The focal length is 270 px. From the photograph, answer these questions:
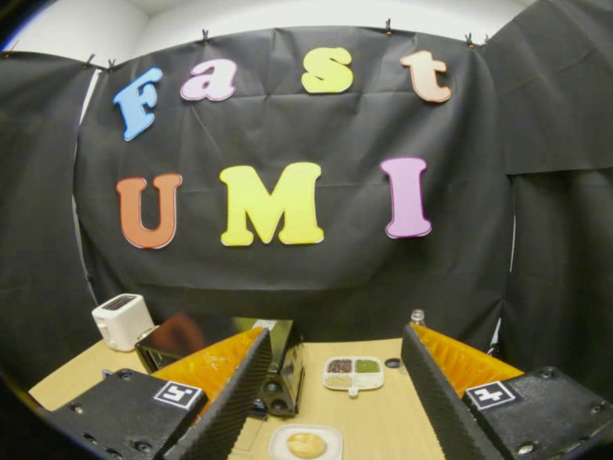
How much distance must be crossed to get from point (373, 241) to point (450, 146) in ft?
1.603

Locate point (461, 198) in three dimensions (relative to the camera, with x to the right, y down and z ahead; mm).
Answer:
(556, -126, 833)

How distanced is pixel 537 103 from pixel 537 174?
301mm

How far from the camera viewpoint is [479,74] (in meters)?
0.762

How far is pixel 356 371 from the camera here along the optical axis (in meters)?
0.624

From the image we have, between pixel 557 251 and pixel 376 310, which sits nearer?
pixel 557 251

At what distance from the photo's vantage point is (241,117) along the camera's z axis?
34.26 inches

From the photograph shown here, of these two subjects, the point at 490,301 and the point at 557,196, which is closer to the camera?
the point at 557,196

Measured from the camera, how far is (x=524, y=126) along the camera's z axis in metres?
0.635

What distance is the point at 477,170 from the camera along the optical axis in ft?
2.654

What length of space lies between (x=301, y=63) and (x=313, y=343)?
1177mm

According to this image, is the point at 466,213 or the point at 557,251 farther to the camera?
the point at 466,213

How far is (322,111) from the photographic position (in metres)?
0.862

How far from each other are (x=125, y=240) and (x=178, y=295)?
346 millimetres

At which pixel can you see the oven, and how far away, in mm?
(280, 378), 446 mm

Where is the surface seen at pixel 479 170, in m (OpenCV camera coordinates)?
(0.638, -0.253, 0.807)

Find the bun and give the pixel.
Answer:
(306, 444)

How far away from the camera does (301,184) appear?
0.895 metres

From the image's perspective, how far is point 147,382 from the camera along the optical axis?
70 millimetres
